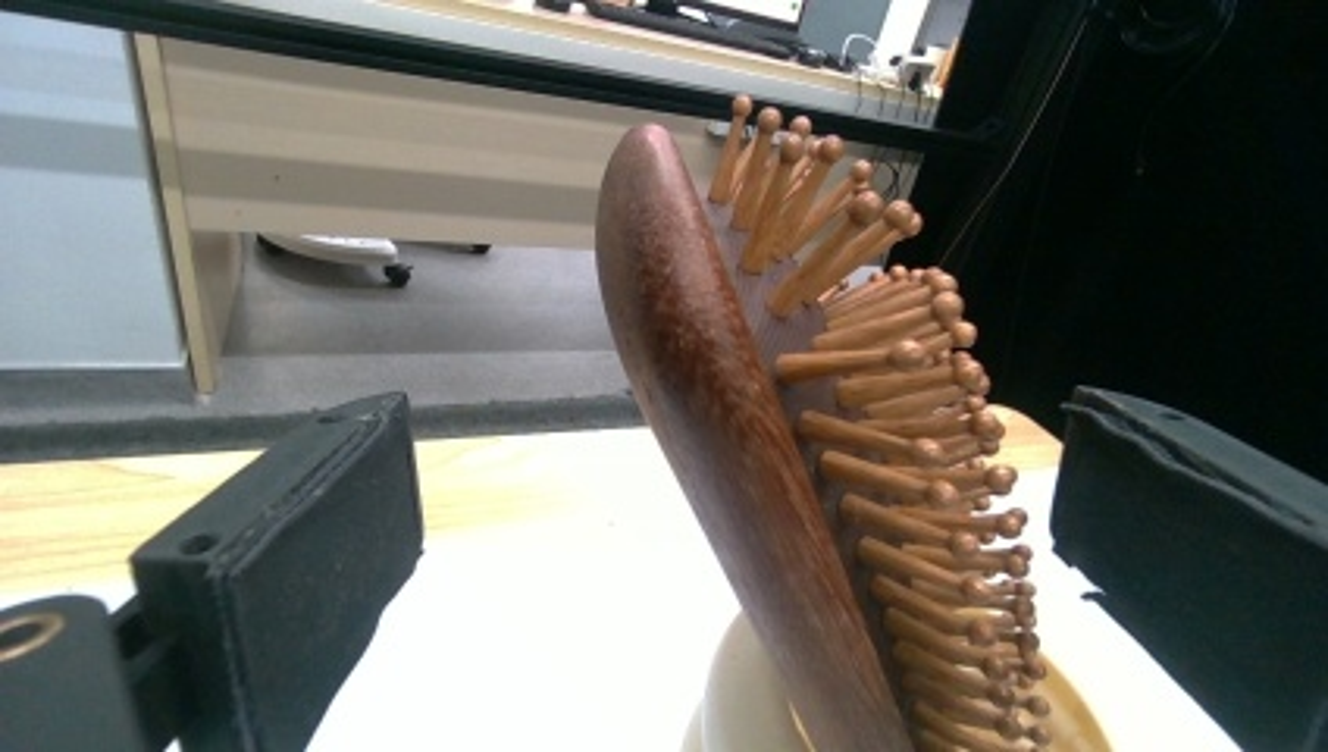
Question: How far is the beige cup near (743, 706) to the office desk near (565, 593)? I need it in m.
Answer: 0.147 meters

